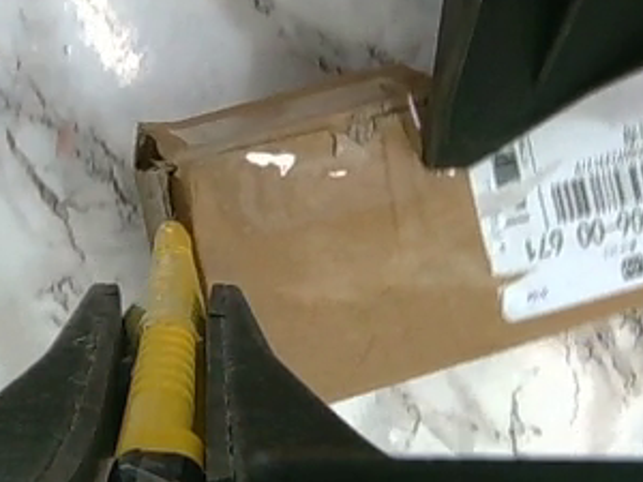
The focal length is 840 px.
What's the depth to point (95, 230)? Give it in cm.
Approx. 26.9 cm
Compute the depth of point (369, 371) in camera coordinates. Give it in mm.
Approx. 222 mm
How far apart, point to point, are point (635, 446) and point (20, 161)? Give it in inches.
Approx. 10.0 in
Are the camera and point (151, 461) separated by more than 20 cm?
No
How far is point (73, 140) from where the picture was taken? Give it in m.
Approx. 0.264 m
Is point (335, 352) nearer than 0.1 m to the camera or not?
No
